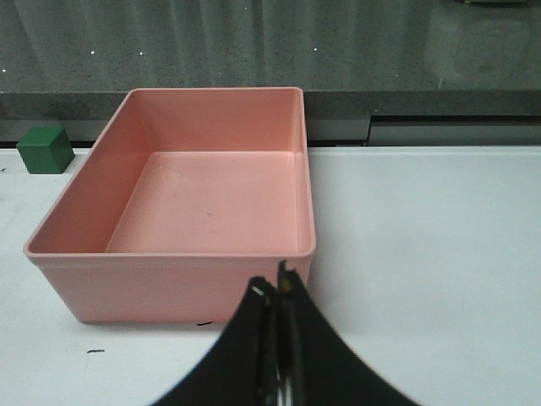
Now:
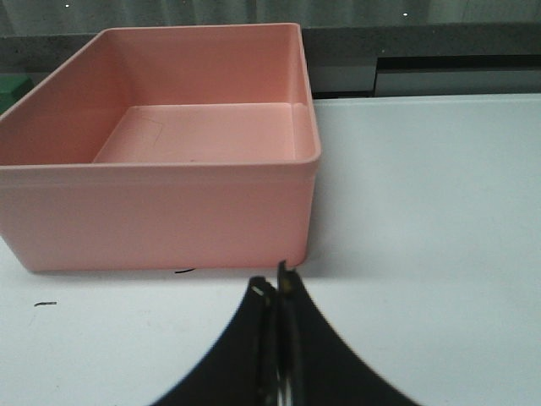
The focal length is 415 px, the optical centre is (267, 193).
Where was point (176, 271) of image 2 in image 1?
[198, 324]
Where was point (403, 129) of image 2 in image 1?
[391, 183]
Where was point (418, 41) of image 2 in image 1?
[406, 103]
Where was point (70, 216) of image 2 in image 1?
[118, 286]
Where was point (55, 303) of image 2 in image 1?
[103, 350]
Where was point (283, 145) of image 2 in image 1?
[286, 199]
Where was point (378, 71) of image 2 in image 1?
[371, 124]
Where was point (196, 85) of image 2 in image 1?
[210, 137]
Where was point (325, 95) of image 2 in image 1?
[323, 142]
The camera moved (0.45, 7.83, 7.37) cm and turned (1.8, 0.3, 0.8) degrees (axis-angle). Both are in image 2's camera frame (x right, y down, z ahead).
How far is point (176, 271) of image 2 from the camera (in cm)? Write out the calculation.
Same point in image 1: (198, 324)
Lens distortion: small
Corrected for the turn = (198, 324) rotated by (-1.8, -0.3, -0.8) degrees = (197, 340)
Disparity in y = 340 - 271 = 69 px
Pixels from centre = 340 - 193 = 147 px
Depth = (focal length × move down - pixels from centre × move ahead) / disparity = (415 × 7.83 - 147 × 7.37) / 69 = (3249.45 - 1083.39) / 69 = 2166.06 / 69 = 31.4 cm
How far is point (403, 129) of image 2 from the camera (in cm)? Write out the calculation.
Same point in image 1: (391, 183)
Lens distortion: small
Corrected for the turn = (391, 183) rotated by (-1.8, -0.3, -0.8) degrees = (389, 194)
Disparity in y = 194 - 129 = 65 px
Pixels from centre = 194 - 193 = 1 px
Depth = (focal length × move down - pixels from centre × move ahead) / disparity = (415 × 7.83 - 1 × 7.37) / 65 = (3249.45 - 7.37) / 65 = 3242.08 / 65 = 49.9 cm
